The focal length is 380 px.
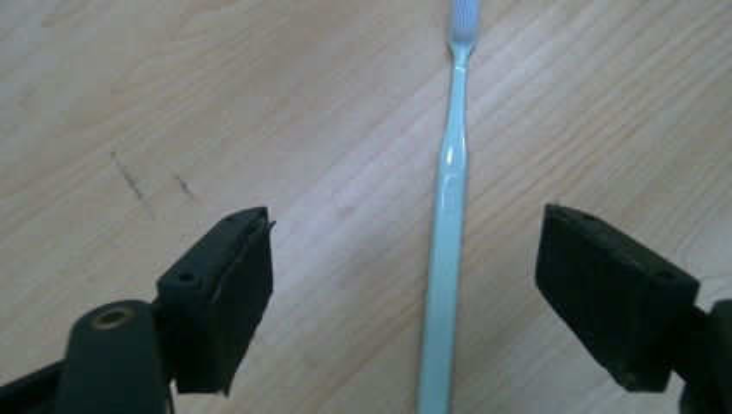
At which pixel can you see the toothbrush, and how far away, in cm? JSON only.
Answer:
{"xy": [448, 232], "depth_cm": 15.8}

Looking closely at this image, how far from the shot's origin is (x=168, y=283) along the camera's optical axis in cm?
6.4

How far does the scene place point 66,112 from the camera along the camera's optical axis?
0.19m

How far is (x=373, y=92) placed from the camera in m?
0.17

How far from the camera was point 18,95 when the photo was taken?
0.628ft

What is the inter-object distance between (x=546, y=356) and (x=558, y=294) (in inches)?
3.06

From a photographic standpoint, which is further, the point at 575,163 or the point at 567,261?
the point at 575,163

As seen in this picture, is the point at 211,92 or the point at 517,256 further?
the point at 211,92

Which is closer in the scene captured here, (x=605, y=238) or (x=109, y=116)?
(x=605, y=238)

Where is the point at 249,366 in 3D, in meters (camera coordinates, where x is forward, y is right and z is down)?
(0.166, -0.051, 0.072)

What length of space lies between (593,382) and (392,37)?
17.1 cm

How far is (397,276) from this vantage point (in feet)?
0.53

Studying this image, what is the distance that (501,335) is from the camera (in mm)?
155

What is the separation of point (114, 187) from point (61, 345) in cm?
8.0

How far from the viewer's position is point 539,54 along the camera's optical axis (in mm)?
164

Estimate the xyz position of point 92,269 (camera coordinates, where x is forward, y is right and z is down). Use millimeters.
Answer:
(179, -131, 31)

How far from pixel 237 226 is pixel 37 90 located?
187 mm

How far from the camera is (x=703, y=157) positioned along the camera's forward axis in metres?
0.15
